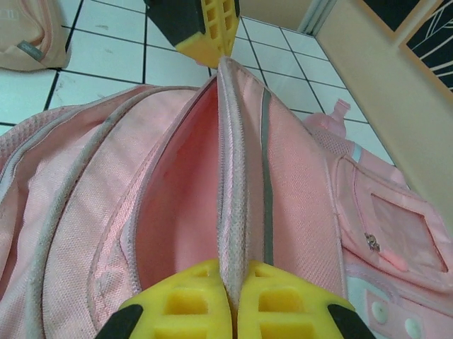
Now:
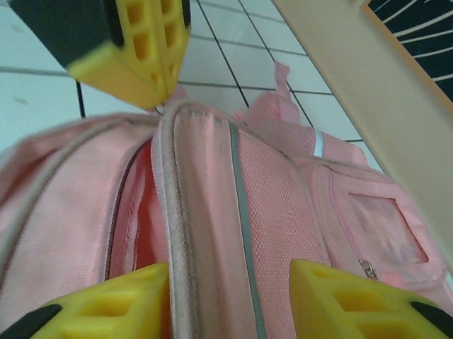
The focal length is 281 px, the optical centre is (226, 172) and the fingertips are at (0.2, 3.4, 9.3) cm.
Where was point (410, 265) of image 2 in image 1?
[423, 264]
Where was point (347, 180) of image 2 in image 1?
[372, 183]
